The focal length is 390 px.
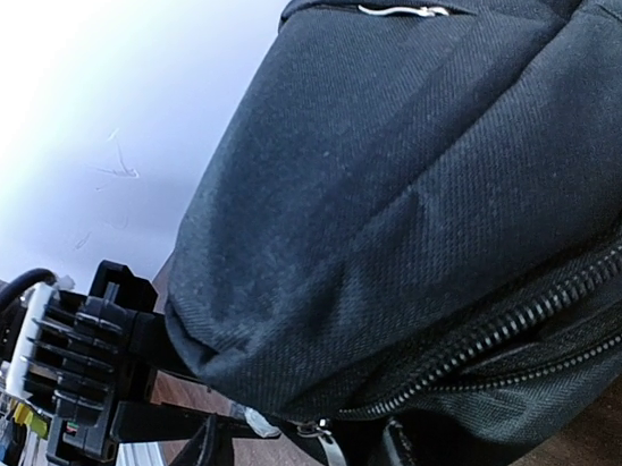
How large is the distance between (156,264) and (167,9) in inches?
19.38

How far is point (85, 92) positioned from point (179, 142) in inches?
8.03

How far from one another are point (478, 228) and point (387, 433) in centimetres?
5.4

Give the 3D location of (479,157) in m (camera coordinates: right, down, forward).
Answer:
(0.031, -0.014, 0.064)

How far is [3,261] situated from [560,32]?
30.94 inches

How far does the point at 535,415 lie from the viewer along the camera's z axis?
72mm

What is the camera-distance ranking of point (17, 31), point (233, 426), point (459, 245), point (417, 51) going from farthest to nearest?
point (17, 31), point (233, 426), point (417, 51), point (459, 245)

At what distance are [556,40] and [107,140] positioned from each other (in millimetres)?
696

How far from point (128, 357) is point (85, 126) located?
593mm

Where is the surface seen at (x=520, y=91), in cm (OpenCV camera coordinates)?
(4.1, -2.8, 6.5)

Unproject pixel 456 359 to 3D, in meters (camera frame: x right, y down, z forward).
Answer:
(0.029, 0.025, 0.070)

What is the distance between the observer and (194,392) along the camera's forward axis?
346 mm

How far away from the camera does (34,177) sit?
555mm

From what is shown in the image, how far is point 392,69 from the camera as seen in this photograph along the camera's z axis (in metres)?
0.087

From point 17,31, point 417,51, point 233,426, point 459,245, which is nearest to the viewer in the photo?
point 459,245

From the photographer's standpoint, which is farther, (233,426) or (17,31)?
(17,31)

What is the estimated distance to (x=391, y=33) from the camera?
9.3 cm

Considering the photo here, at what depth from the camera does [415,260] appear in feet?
0.220

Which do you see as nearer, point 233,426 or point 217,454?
point 217,454

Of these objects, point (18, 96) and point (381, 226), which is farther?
point (18, 96)

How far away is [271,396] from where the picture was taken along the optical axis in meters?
0.076

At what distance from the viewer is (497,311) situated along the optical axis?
0.221 ft

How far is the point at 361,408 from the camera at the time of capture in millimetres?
81
